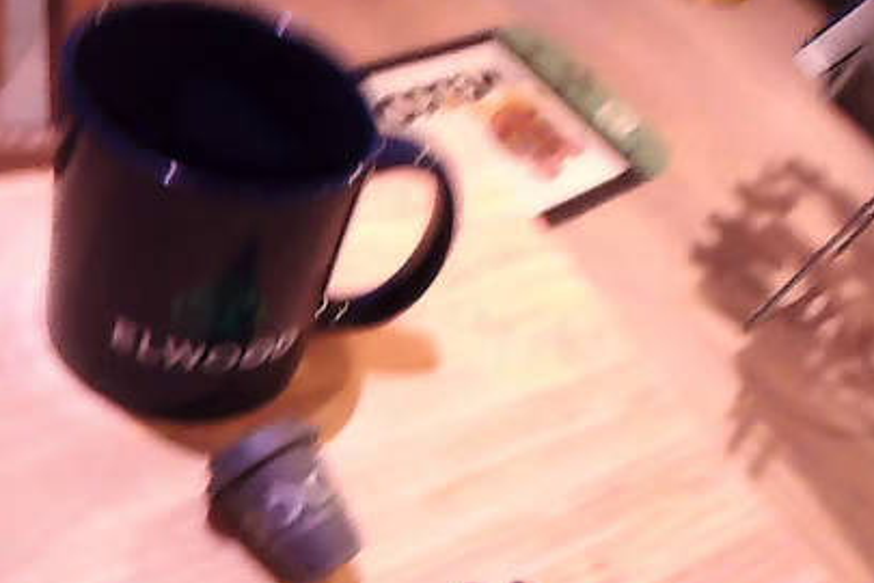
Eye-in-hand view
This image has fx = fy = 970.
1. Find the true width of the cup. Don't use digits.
twelve centimetres
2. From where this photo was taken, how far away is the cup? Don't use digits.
twenty-three centimetres
